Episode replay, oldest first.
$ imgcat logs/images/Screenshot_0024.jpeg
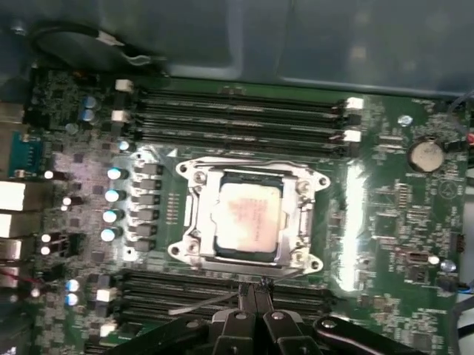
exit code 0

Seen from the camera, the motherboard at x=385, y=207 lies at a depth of 199 mm.
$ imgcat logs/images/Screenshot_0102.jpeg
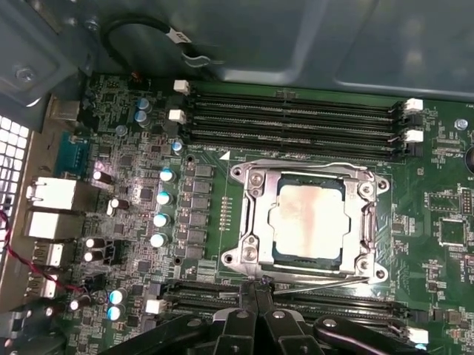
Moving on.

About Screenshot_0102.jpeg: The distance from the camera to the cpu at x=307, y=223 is 181 mm.
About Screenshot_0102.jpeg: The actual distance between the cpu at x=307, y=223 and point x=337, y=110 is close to 79 mm.
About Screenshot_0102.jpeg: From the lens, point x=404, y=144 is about 184 mm away.
